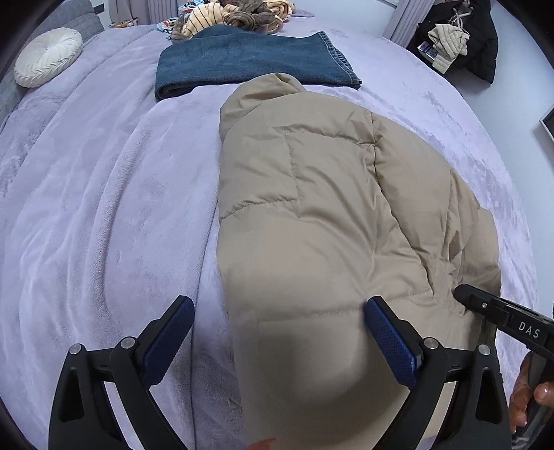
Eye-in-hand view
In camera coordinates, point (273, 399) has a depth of 0.09 metres.
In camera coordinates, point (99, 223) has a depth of 0.18 metres.
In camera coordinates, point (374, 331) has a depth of 0.09 metres.
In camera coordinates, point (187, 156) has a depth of 0.25 metres.
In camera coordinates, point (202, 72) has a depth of 0.32 metres.
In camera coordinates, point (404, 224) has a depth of 0.13 metres.
